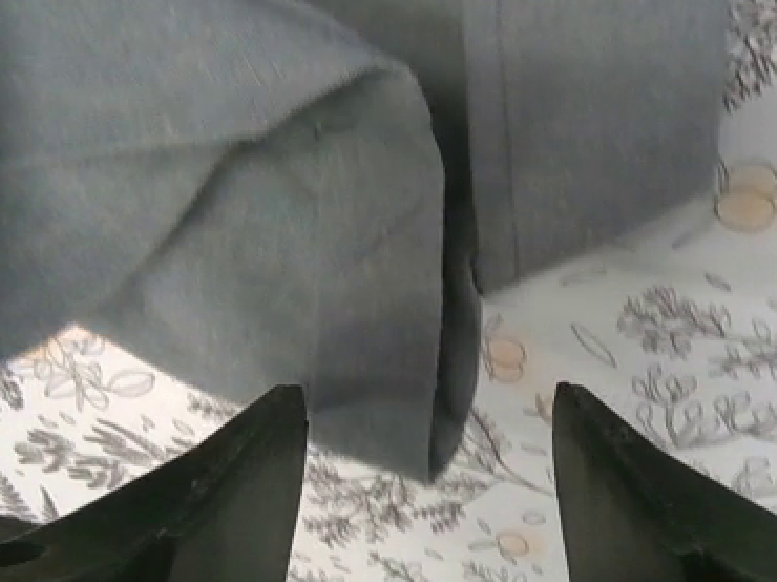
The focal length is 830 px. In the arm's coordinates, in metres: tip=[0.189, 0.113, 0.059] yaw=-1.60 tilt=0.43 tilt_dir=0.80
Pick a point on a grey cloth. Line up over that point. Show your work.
Grey cloth: at (198, 72)
Going straight down, the gripper lands at: (450, 359)
Offset right in the picture ≈ -0.039 m
Offset up in the picture ≈ 0.056 m
Picture right, in the arm's axes = (cos(yaw), sin(yaw)) = (cos(-1.60), sin(-1.60)) = (-0.029, -1.000)
Picture up, in the arm's axes = (-sin(yaw), cos(yaw)) = (1.000, -0.029)
Move = offset right × picture right + offset up × picture up = -0.039 × (-0.029, -1.000) + 0.056 × (1.000, -0.029) = (0.057, 0.037) m
Goal = tip + move = (0.189, 0.113) + (0.057, 0.037) = (0.246, 0.150) m
Distance to move = √(0.057² + 0.037²) = 0.068 m
Already lined up (within 0.02 m)? 0.068 ≥ 0.02, so no
